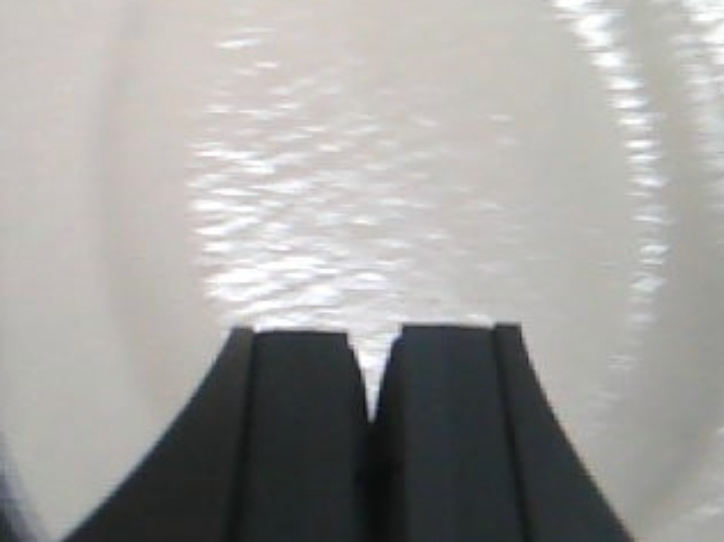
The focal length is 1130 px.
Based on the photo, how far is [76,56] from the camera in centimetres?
19.2

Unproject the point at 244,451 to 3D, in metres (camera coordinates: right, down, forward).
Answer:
(-0.009, 0.014, 0.090)

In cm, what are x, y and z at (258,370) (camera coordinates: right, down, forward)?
(-0.9, 0.8, 9.9)

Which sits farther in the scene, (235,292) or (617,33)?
(617,33)

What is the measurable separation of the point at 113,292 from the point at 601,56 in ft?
0.44

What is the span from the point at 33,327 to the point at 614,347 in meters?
0.14

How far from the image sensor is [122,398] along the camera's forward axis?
193mm

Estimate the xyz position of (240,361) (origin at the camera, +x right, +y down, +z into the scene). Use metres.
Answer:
(-0.011, 0.008, 0.101)

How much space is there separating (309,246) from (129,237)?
4.2cm

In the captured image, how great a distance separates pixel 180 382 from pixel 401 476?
0.404ft

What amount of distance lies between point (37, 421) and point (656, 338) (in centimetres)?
15.0

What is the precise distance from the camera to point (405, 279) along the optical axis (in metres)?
0.24

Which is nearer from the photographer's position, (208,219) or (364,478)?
(364,478)

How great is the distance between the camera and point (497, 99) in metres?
0.26

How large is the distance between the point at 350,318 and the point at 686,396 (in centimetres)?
8.7

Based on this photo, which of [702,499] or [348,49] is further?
[702,499]

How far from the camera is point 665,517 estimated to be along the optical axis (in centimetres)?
25.8

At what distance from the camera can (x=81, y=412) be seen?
7.34 inches

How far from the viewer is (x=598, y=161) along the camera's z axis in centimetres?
26.8

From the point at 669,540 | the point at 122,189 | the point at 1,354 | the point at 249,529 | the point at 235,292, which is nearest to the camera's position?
the point at 249,529

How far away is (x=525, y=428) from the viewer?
3.66 inches

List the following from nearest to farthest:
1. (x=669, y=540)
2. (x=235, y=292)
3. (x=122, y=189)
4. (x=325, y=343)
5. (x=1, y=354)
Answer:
1. (x=325, y=343)
2. (x=1, y=354)
3. (x=122, y=189)
4. (x=235, y=292)
5. (x=669, y=540)

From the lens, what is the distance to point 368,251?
238 mm
